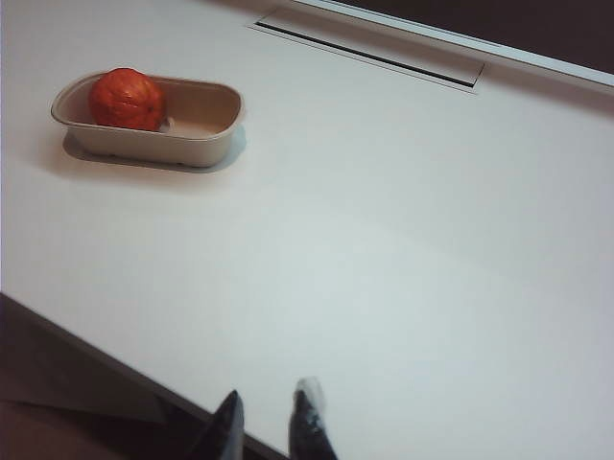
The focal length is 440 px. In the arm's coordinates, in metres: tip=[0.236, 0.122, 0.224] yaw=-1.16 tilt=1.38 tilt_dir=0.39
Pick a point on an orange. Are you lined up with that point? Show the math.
Orange: pixel (125, 99)
Where the gripper would land, going straight down: below the image
Offset right in the image ≈ -0.174 m
Offset up in the image ≈ 0.357 m
Image right, in the arm's axes = (cos(yaw), sin(yaw)) = (cos(-1.16), sin(-1.16)) = (0.399, -0.917)
Image up, in the arm's axes = (-sin(yaw), cos(yaw)) = (0.917, 0.399)
Move = offset right × image right + offset up × image up = -0.174 × (0.399, -0.917) + 0.357 × (0.917, 0.399) = (0.258, 0.302) m
New position = tip + move = (0.236, 0.122) + (0.258, 0.302) = (0.494, 0.424) m
Distance to move = √(0.258² + 0.302²) = 0.397 m
Lined up (within 0.02 m)? 0.397 ≥ 0.02, so no
